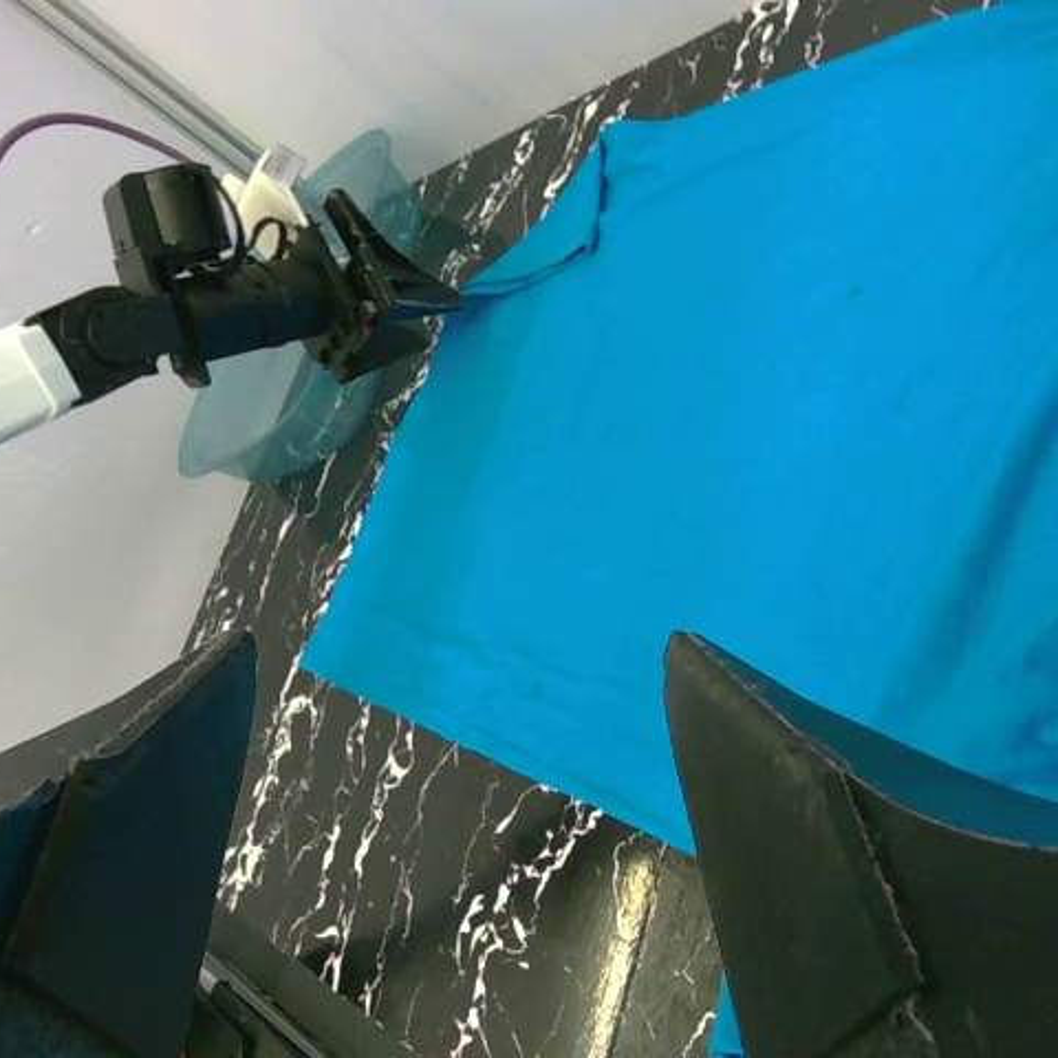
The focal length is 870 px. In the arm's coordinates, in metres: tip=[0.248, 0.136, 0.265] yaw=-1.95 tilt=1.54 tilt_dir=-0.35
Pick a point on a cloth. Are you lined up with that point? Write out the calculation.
Cloth: at (803, 395)
Spot straight below the gripper: (978, 909)
Offset right in the image ≈ 0.002 m
Offset up in the image ≈ 0.244 m
Image right, in the arm's axes = (cos(yaw), sin(yaw)) = (cos(-1.95), sin(-1.95)) = (-0.370, -0.929)
Image up, in the arm's axes = (-sin(yaw), cos(yaw)) = (0.929, -0.370)
Move = offset right × image right + offset up × image up = 0.002 × (-0.370, -0.929) + 0.244 × (0.929, -0.370) = (0.226, -0.092) m
New position = tip + move = (0.248, 0.136) + (0.226, -0.092) = (0.474, 0.044) m
Distance to move = √(0.226² + (-0.092)²) = 0.244 m
Lined up (within 0.02 m)? 0.244 ≥ 0.02, so no
